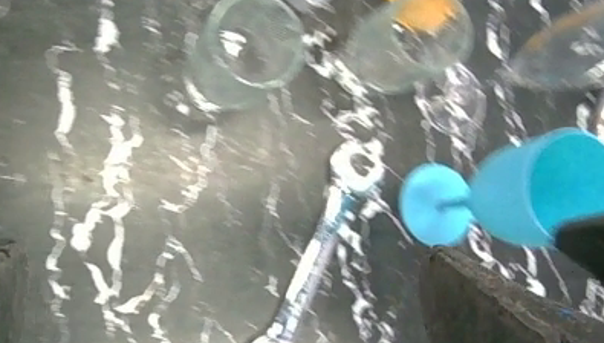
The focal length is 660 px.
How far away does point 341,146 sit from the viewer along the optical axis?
0.58 metres

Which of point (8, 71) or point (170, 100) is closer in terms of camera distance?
point (8, 71)

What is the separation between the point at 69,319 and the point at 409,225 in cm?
30.2

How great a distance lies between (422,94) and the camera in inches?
24.68

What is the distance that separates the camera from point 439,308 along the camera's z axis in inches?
5.53

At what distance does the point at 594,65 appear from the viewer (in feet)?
1.52

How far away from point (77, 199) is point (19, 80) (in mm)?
102

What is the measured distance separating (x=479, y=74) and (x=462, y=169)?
9.5cm

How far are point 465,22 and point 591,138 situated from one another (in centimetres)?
12.4

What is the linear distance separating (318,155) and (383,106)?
0.261ft

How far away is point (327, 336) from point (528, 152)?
0.728 ft

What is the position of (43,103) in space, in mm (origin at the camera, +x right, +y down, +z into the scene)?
(-200, -53, 494)

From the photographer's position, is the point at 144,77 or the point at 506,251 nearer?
the point at 144,77

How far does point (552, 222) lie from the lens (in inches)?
20.07

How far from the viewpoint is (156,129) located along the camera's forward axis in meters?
0.53

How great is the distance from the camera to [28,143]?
48.6cm

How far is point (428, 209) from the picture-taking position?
61.2 centimetres

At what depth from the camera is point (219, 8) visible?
1.446ft

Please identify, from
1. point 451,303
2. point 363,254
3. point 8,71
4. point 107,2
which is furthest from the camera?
point 363,254

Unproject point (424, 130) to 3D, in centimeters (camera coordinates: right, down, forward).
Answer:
(11.0, -3.7, 62.2)

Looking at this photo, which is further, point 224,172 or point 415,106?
point 415,106

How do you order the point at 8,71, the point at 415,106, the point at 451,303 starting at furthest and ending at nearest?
the point at 415,106, the point at 8,71, the point at 451,303

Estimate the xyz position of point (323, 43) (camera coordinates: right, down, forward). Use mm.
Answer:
(17, -113, 594)
